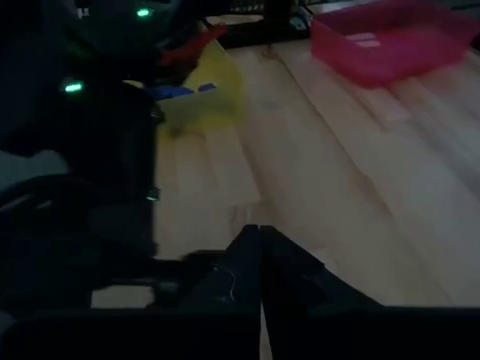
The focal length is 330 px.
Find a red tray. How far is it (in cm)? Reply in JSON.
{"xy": [390, 40], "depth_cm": 66.9}
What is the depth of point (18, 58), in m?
0.136
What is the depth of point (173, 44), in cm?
20.8
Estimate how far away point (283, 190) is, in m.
0.403
